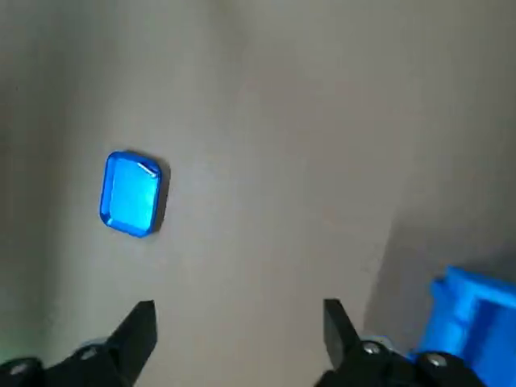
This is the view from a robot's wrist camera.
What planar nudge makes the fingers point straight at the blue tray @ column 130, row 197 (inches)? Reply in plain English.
Just 6.9 inches to the left and 0.7 inches up.
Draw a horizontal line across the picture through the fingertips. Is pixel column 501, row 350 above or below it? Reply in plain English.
Pixel column 501, row 350 appears below the fingertips in the picture.
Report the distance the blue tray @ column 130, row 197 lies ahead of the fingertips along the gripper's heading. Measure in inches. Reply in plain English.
I'd say 11.3 inches.
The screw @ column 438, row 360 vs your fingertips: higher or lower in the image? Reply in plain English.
In the image, the screw @ column 438, row 360 appears lower than the fingertips.
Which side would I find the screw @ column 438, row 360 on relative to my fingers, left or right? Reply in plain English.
Hmm, right.
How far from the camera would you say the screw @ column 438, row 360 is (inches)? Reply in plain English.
It's roughly 3.6 inches from the lens.
